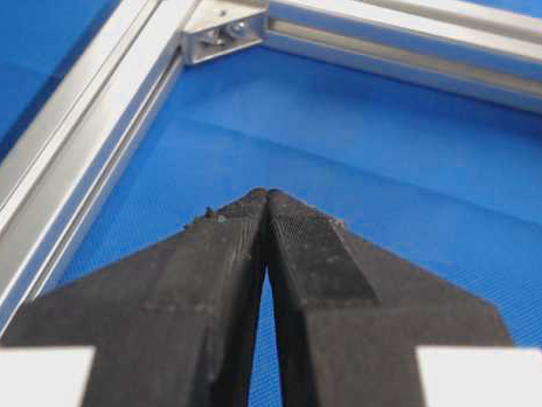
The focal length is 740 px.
<question>Is point x=286, y=114 less than 650 millimetres from the camera?</question>
<answer>Yes.</answer>
<question>distance from point x=44, y=239 to point x=404, y=94? Tell me briefly.</question>
<answer>approx 170 millimetres</answer>
<question>From this vantage point, how far off is point x=487, y=1? Tell me briefly.</question>
<answer>375 millimetres, roughly.</answer>
<question>What is the depth value of point x=404, y=94? Tell me briefly.</question>
<answer>Maybe 329 millimetres.</answer>
<question>Which is closest to the camera between point x=521, y=161 and point x=78, y=201? Tell me briefly.</question>
<answer>point x=78, y=201</answer>
<question>Is point x=44, y=239 set back farther from the camera than point x=63, y=14?</question>
<answer>No.</answer>
